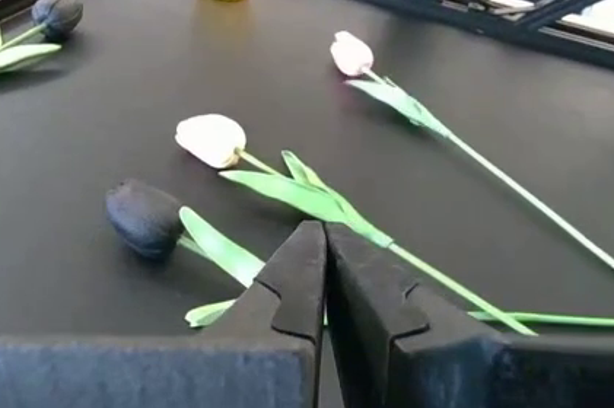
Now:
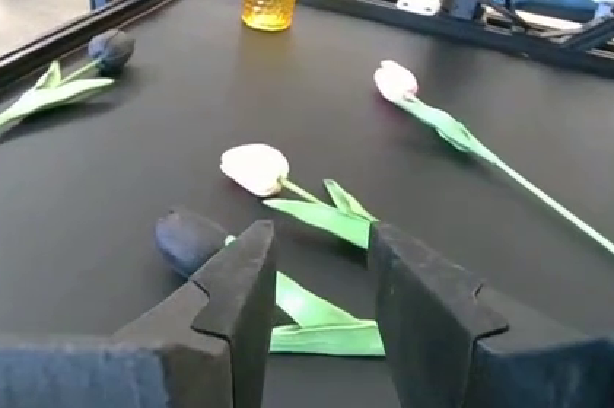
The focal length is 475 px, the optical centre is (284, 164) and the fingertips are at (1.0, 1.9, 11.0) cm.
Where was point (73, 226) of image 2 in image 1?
[17, 199]
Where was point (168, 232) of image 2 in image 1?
[119, 205]
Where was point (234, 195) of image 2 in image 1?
[188, 167]
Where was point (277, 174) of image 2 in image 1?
[234, 145]
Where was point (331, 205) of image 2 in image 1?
[288, 176]
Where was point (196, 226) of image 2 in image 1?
[149, 199]
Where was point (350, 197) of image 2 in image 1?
[307, 168]
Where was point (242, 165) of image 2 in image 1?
[198, 136]
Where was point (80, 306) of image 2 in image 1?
[26, 282]
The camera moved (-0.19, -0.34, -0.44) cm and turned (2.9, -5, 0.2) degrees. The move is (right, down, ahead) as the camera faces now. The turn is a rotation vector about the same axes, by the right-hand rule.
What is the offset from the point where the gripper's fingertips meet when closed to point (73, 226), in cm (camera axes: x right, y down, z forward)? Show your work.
In image 1: (17, 199)
Lens distortion: small
Without the rotation = (17, 199) rotated by (-2.9, 5, -0.2) degrees = (68, 222)
Parallax in x = 68 - 73 = -5 px, too small to triangulate
Depth by eye: about 29.3 cm
Right of the camera = (x - centre x) * depth / focal length = (73 - 284) * 29.3 / 475 = -13.0 cm
Down from the camera = (y - centre y) * depth / focal length = (226 - 164) * 29.3 / 475 = 3.8 cm
Offset = (right, down, depth) - fingertips = (-13.0, 3.8, 29.3) - (1.0, 1.9, 11.0) = (-14.0, 1.9, 18.3) cm
Between the fingers? no
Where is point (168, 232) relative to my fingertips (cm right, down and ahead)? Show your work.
In image 1: (119, 205)
Lens distortion: small
Without the rotation = (119, 205) rotated by (-2.9, 5, -0.2) degrees = (164, 228)
Parallax in x = 164 - 168 = -4 px, too small to triangulate
Depth by eye: about 25.8 cm
Right of the camera = (x - centre x) * depth / focal length = (168 - 284) * 25.8 / 475 = -6.3 cm
Down from the camera = (y - centre y) * depth / focal length = (232 - 164) * 25.8 / 475 = 3.7 cm
Offset = (right, down, depth) - fingertips = (-6.3, 3.7, 25.8) - (1.0, 1.9, 11.0) = (-7.3, 1.8, 14.8) cm
Between the fingers? no
